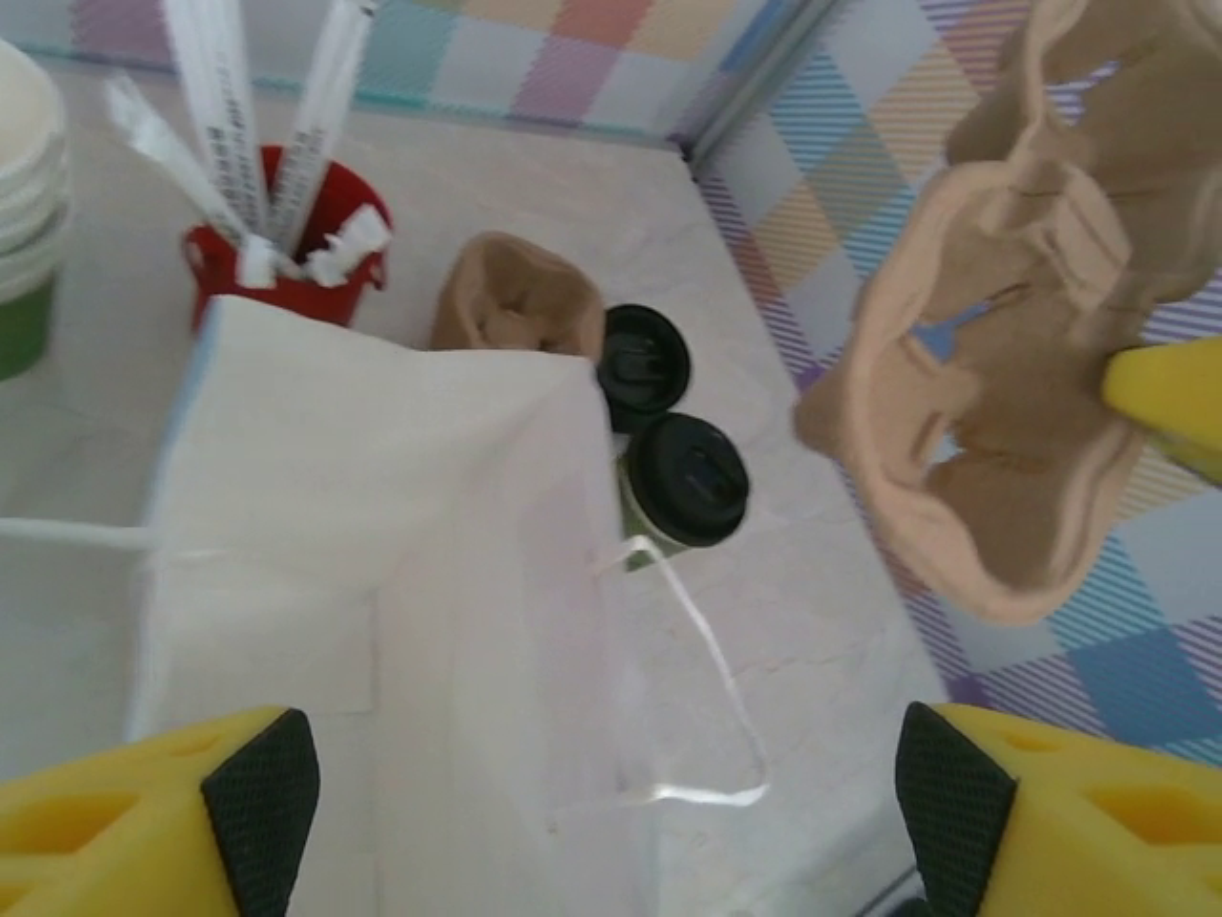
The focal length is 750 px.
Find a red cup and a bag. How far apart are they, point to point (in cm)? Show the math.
Red cup: at (210, 256), depth: about 38.6 cm
Bag: at (379, 539), depth: about 35.7 cm
Gap in the image plane: about 17.3 cm
Depth gap = 38.6 - 35.7 = 2.9 cm
Straight-line distance = sqrt(gap in the image plane^2 + depth gap^2) = sqrt(17.3^2 + 2.9^2) = 17.5 cm
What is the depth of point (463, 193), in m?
0.63
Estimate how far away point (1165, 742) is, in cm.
60.4
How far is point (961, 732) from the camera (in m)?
0.08
